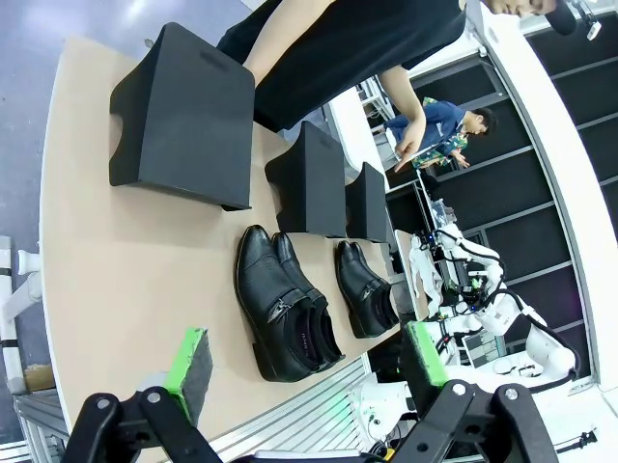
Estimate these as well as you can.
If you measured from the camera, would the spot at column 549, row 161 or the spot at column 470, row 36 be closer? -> the spot at column 549, row 161
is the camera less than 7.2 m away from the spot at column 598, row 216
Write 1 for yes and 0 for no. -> 1
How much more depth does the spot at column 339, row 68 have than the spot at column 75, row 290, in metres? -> 0.47 m
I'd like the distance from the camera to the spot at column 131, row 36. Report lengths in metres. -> 1.76 m
